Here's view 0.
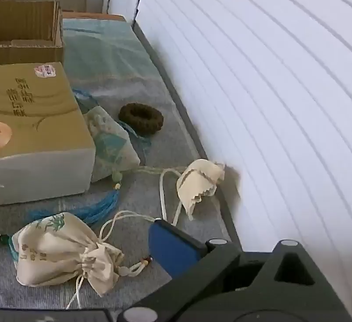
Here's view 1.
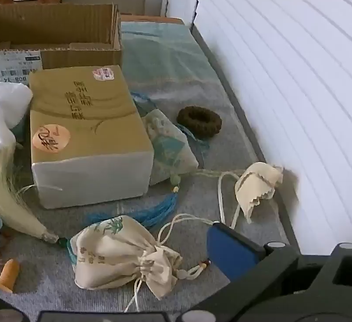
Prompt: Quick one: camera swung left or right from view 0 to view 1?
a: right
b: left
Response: b

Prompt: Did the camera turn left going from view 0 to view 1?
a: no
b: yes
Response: b

